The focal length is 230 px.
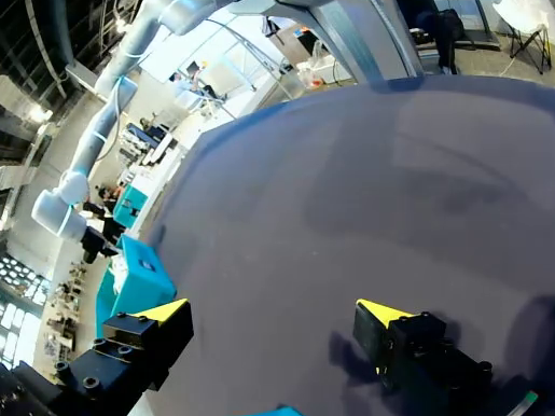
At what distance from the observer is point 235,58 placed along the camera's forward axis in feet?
9.882

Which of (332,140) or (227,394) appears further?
(332,140)

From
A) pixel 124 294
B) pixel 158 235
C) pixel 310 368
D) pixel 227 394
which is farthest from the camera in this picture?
pixel 158 235

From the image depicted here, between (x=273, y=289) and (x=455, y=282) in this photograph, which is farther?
(x=273, y=289)

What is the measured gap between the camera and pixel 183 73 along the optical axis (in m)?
3.136

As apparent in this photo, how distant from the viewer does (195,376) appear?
331 mm

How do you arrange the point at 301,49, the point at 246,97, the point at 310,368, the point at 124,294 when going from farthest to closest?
the point at 246,97
the point at 301,49
the point at 124,294
the point at 310,368

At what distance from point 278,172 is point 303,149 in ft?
0.248

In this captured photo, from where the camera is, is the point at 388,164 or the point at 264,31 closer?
the point at 388,164

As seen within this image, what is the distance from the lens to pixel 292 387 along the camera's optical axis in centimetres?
23.0

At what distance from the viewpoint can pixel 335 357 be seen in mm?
226

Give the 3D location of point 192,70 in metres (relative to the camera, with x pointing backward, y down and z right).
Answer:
(-3.267, -2.421, -1.468)

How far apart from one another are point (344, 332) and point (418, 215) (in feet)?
0.577

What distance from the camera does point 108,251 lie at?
0.585m

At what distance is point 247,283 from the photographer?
383mm

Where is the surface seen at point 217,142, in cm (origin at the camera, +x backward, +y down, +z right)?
(-89.8, -27.2, -24.9)

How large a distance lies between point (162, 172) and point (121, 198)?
40.0cm

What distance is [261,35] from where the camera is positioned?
266.2cm

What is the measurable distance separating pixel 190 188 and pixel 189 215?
166 mm

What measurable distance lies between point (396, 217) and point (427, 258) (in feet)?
0.241

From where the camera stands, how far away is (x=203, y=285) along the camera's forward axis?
1.506 feet

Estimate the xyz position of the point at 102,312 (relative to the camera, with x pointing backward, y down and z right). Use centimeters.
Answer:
(-57.3, 36.4, -62.5)

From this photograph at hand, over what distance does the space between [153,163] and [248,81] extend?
9.096ft
